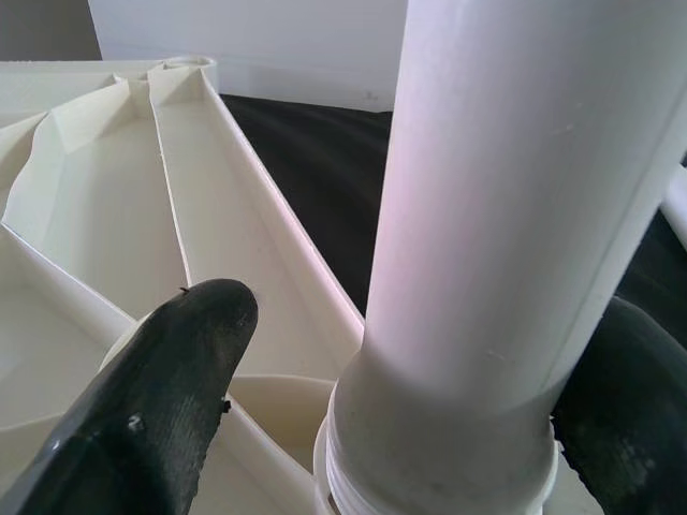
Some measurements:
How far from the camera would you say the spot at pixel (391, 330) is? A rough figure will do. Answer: 0.07 metres.
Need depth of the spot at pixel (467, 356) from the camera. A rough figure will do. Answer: 0.06 metres.
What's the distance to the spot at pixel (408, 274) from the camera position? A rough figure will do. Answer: 0.06 metres.
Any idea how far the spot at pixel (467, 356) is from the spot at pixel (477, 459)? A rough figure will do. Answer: 0.02 metres.
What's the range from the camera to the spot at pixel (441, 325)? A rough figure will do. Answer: 0.06 metres.
